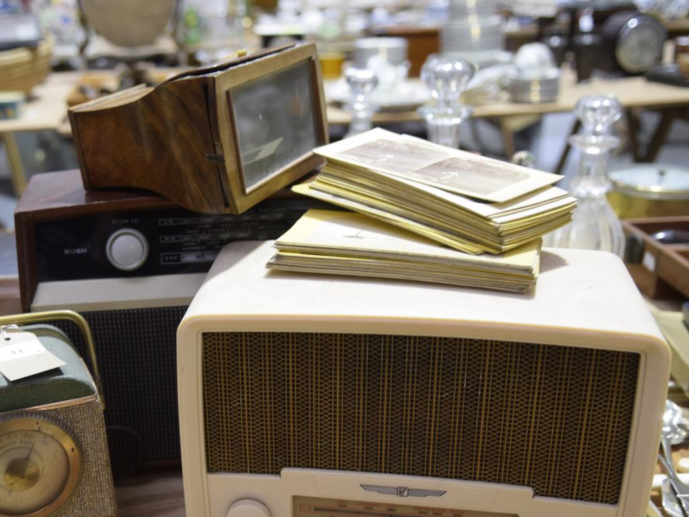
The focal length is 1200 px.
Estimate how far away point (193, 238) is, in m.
1.002
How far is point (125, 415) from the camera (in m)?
1.030
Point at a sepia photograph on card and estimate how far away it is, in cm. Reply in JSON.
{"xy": [436, 166], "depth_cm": 95.6}
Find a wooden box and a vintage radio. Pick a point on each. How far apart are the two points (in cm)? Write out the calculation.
Wooden box: at (208, 131), depth ≈ 92.5 cm
Vintage radio: at (423, 428), depth ≈ 84.4 cm
Gap in the image plane ≈ 26.9 cm
Depth gap = 92.5 − 84.4 = 8.1 cm
Total distance = √(gap in the image plane² + depth gap²) = √(26.9² + 8.1²) = 28.1 cm
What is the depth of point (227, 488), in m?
0.889
